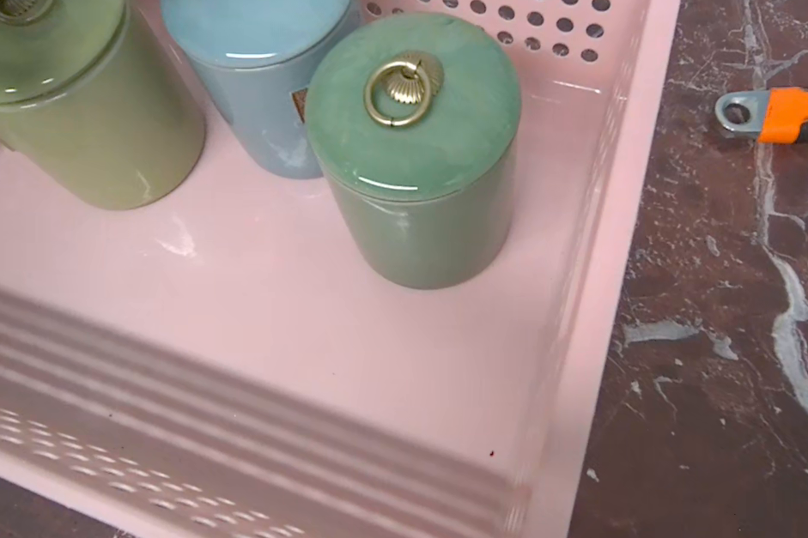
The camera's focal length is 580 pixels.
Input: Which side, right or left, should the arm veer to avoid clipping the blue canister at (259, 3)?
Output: right
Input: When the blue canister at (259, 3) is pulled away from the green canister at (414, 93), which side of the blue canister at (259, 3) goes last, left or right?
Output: right
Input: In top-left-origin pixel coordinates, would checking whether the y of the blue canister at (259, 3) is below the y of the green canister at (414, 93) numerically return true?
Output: yes
